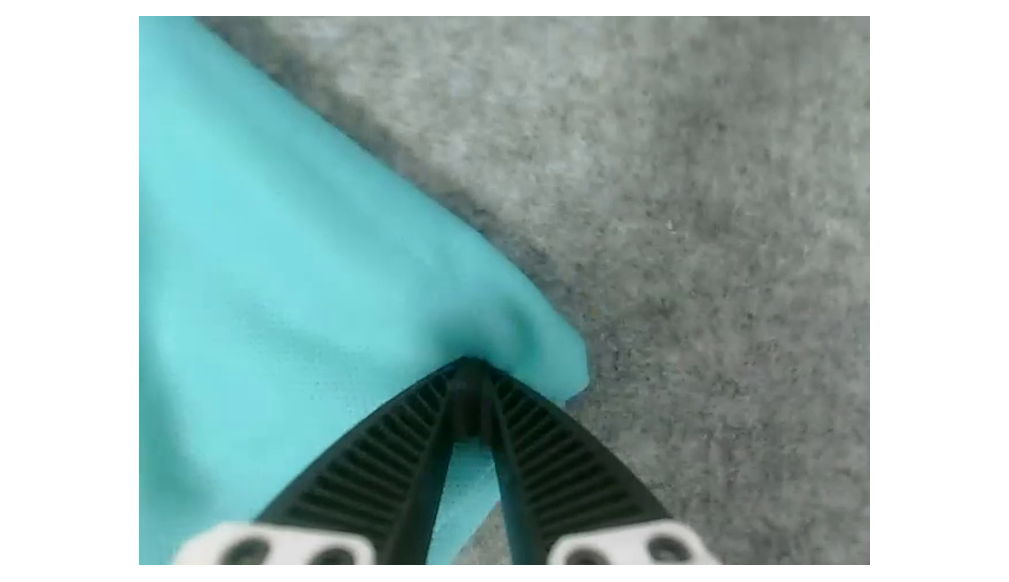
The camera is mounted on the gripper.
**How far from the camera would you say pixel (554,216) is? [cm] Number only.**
13.2

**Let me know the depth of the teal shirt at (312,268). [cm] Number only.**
12.1

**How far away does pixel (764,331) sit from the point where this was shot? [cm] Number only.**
13.7

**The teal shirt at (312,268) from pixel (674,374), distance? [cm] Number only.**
9.5

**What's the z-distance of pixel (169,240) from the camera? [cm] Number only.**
11.9

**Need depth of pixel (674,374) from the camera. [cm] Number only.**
13.6

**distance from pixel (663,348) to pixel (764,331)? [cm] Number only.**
2.7

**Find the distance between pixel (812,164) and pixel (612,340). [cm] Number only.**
6.9

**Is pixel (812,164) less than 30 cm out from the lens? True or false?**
true

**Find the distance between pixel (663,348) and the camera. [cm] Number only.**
13.5

